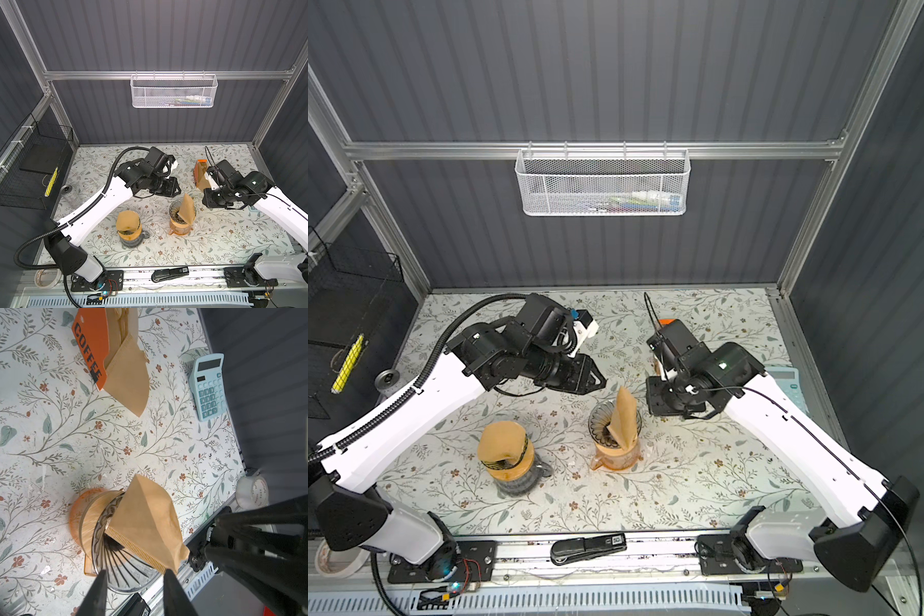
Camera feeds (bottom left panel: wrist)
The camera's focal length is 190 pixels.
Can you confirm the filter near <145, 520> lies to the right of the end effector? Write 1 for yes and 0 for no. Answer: 1
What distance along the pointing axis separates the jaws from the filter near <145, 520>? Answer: 8.7 cm
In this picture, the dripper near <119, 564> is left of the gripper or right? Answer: left
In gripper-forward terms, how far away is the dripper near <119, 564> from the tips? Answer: 9.9 cm
